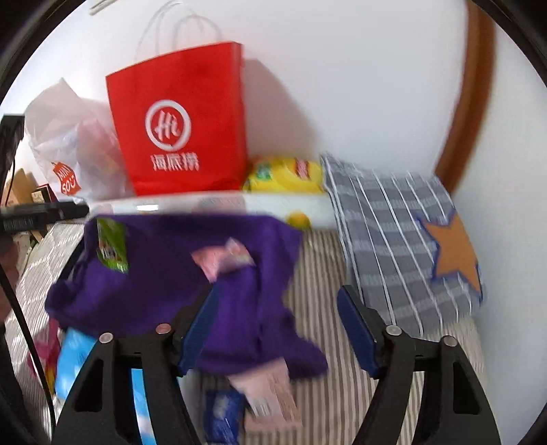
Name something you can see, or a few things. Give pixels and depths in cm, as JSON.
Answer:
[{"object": "striped bedding", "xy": [325, 291], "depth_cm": 25.2}, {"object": "green packet", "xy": [111, 245], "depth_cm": 23.3}, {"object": "pink packet", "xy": [222, 262], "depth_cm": 24.0}, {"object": "pink box", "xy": [270, 394], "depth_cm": 13.9}, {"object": "orange star", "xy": [453, 246], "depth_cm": 25.8}, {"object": "yellow packet", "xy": [287, 175], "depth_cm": 36.2}]

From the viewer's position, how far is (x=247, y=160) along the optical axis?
0.40m

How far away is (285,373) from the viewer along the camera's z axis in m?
0.15

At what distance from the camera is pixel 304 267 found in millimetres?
278

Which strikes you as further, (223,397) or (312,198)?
(312,198)

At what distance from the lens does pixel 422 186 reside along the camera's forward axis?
33.0 cm

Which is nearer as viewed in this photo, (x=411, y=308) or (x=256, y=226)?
(x=411, y=308)

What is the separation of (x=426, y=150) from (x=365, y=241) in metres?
0.34

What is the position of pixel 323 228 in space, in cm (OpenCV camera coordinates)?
(6.9, -0.6, 31.5)

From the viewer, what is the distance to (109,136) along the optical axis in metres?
0.29

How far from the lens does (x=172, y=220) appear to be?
0.29 meters

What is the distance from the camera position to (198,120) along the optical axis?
0.833 ft

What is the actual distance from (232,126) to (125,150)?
0.21m

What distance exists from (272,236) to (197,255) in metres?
0.10

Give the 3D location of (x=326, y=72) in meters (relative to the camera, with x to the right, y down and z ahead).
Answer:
(0.086, -0.284, 0.285)

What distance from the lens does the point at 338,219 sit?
29.6 cm

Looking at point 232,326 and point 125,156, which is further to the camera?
point 125,156

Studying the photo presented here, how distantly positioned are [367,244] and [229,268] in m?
0.17
